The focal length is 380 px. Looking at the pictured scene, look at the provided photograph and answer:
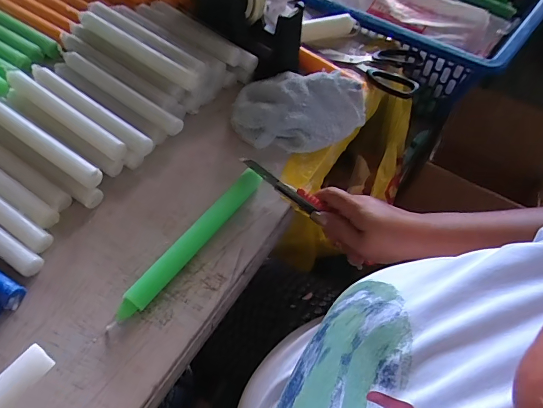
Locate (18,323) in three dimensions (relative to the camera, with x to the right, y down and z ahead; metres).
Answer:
(-0.234, 0.110, 0.342)

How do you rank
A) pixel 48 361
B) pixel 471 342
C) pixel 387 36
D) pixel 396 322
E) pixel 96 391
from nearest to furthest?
pixel 471 342 → pixel 396 322 → pixel 48 361 → pixel 96 391 → pixel 387 36

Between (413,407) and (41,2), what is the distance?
2.285ft

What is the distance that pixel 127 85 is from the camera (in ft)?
1.579

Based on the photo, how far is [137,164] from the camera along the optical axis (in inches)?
17.26

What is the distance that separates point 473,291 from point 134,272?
0.297 metres

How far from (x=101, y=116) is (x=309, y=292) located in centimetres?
34.2

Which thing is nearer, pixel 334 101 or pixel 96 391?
pixel 96 391

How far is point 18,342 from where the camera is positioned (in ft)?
1.097

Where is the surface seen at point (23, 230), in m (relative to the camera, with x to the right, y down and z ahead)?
(-0.252, 0.027, 0.378)

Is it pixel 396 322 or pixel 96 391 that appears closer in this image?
pixel 396 322

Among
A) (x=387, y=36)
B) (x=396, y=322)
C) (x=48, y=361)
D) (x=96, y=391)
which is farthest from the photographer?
(x=387, y=36)

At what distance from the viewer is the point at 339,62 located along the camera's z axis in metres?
0.579

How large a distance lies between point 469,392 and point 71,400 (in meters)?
0.307

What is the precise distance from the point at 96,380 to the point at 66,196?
19.4cm

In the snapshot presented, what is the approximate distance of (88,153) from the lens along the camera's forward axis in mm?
431

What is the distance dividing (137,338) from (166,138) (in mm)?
230

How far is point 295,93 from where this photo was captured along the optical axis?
0.480m

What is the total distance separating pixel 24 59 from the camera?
51.1cm

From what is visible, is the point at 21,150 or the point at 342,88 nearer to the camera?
the point at 21,150

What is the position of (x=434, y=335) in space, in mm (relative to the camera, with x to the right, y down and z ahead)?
(97, 79, 230)

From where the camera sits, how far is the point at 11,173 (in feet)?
1.354

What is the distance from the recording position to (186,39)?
0.538 metres
